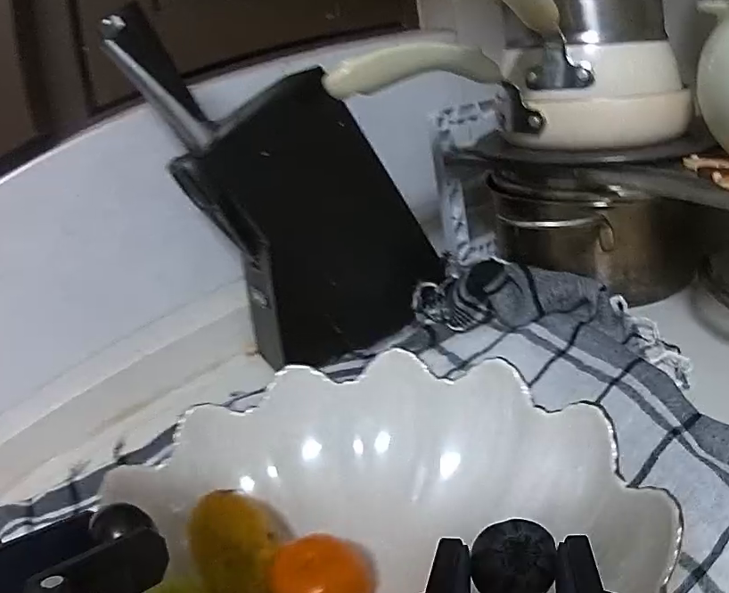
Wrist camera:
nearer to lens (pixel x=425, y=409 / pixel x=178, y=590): pixel x=178, y=590
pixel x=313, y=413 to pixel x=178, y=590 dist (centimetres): 12.8
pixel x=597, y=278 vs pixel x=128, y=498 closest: pixel x=128, y=498
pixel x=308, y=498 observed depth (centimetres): 29.5
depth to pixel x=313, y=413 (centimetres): 31.0
